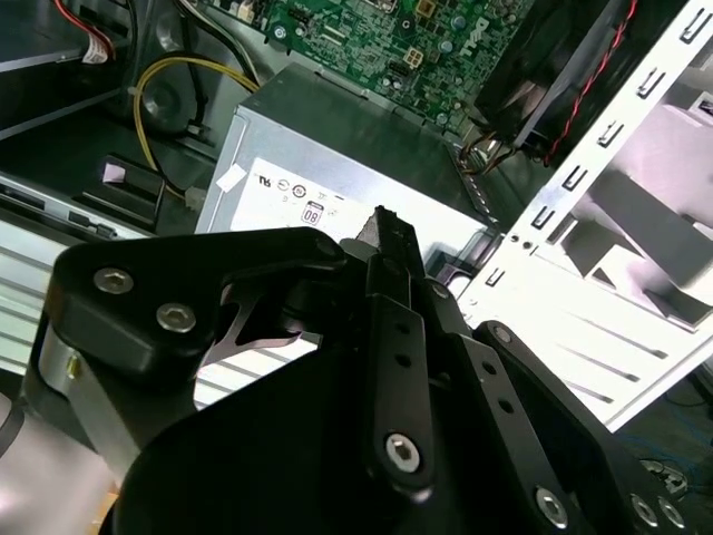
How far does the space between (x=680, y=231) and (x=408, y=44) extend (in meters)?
0.22

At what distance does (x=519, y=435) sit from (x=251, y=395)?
4.6cm

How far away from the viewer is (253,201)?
21.9cm

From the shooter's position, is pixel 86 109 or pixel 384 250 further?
pixel 86 109

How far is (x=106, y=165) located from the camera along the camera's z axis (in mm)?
215

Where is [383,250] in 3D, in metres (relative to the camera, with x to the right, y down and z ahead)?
(0.009, -0.004, 0.132)

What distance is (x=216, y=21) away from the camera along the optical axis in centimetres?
30.6

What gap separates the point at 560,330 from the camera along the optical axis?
0.45 metres

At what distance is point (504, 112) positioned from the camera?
0.24 meters

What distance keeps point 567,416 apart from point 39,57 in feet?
0.95

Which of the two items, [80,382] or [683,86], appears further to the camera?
[683,86]

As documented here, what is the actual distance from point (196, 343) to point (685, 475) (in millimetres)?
2482

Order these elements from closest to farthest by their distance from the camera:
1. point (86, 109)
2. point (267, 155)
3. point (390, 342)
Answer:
1. point (390, 342)
2. point (267, 155)
3. point (86, 109)

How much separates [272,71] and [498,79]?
6.55 inches

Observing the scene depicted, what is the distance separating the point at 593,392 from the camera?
1.641 ft

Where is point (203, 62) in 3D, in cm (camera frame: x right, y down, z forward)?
(-10.2, -13.5, 29.3)

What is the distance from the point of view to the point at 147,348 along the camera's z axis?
6.8 cm

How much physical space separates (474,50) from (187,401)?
31.1 cm

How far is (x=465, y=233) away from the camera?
0.22m

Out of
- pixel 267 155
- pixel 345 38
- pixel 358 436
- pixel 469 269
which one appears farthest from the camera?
pixel 345 38

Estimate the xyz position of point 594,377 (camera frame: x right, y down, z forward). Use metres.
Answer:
(0.266, 0.125, 0.487)

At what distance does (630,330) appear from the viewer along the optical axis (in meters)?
0.45

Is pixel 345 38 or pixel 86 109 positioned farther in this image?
pixel 86 109
